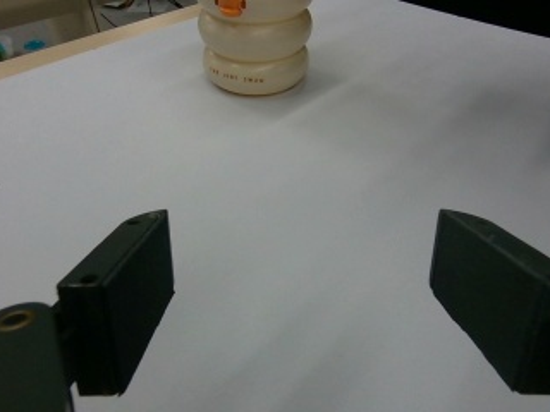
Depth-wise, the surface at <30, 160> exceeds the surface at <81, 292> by 215 mm.
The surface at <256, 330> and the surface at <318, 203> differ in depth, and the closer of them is the surface at <256, 330>.
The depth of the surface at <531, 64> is 416 mm.
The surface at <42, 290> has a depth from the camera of 201 mm.
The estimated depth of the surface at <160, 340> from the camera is 184 mm.
